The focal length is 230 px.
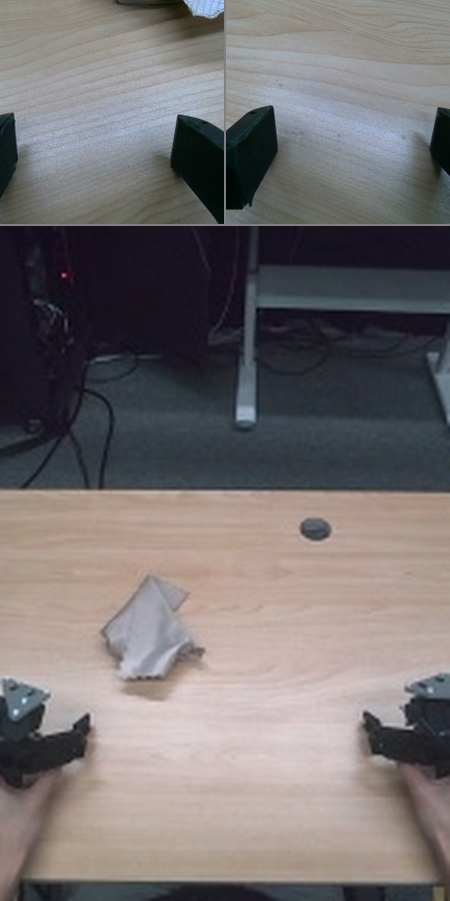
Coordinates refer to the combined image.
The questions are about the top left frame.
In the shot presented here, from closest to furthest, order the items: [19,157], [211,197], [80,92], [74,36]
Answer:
[211,197], [19,157], [80,92], [74,36]

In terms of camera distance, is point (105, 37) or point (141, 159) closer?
point (141, 159)

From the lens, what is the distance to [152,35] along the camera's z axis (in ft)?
0.50

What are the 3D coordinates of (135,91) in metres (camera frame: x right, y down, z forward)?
(0.012, -0.011, 0.127)

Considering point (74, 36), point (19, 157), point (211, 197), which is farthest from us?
point (74, 36)

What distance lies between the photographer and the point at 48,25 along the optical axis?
0.475ft

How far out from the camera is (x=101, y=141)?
10.9 centimetres

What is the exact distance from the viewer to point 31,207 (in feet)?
0.29

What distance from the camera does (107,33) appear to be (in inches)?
5.80

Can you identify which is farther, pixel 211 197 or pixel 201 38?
pixel 201 38

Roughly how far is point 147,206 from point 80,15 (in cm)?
12.5

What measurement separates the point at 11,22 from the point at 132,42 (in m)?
0.08

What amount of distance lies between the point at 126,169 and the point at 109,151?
1.1 cm

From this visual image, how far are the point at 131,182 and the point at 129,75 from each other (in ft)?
0.20

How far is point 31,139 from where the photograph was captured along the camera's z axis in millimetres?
103

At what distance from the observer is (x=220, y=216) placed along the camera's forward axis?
73mm

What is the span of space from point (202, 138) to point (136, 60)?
0.07m

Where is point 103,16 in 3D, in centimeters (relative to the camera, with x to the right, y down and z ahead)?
(-0.6, -6.5, 15.6)

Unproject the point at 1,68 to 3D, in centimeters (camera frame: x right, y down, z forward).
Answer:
(-6.3, -2.5, 12.2)

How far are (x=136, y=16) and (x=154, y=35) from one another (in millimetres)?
22

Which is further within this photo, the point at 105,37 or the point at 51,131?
the point at 105,37

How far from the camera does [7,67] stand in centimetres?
12.3

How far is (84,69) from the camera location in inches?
5.11
